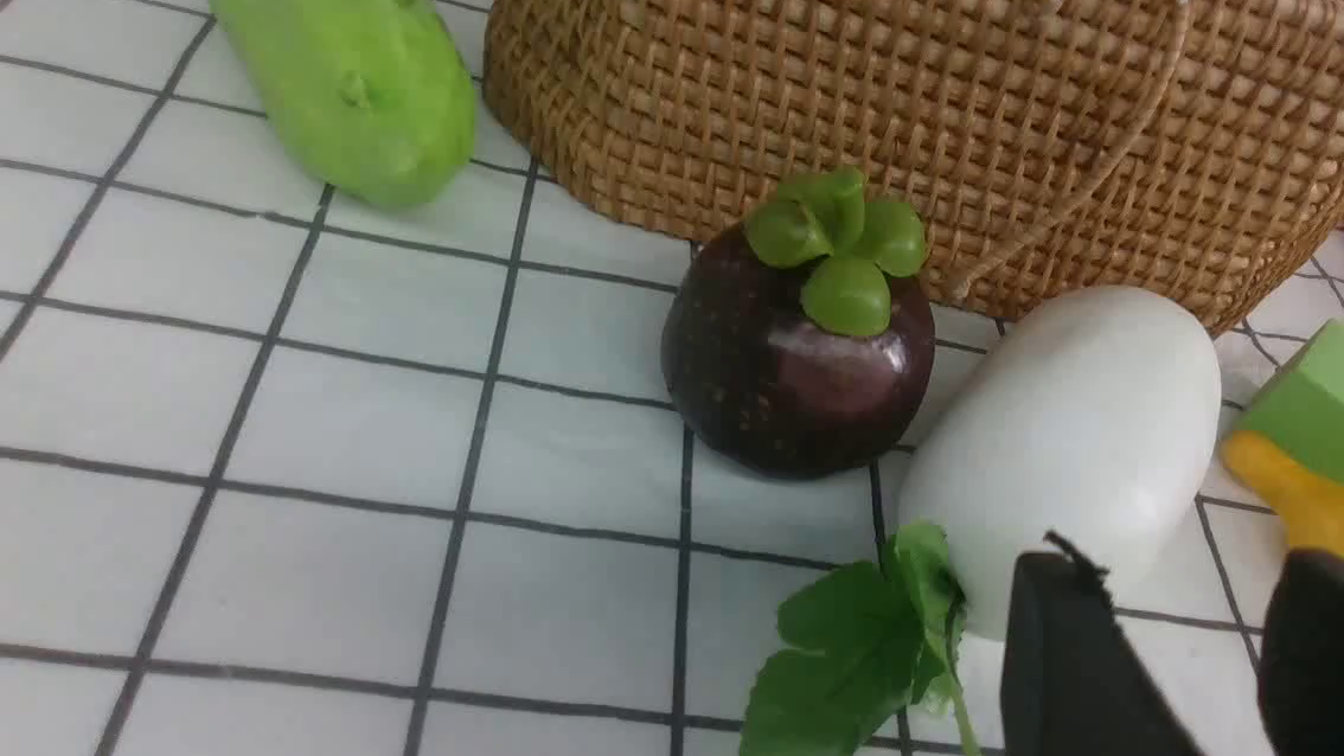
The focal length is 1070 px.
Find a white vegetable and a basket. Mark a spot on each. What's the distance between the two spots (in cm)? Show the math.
White vegetable: at (1067, 449), depth: about 22.1 cm
Basket: at (1130, 88), depth: about 26.9 cm
Offset across the image: about 9.1 cm
Depth offset = 26.9 - 22.1 = 4.8 cm
Distance = sqrt(offset across the image^2 + depth offset^2) = sqrt(9.1^2 + 4.8^2) = 10.3 cm
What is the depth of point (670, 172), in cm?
29.3
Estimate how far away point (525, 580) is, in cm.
21.3
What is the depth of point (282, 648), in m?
0.190
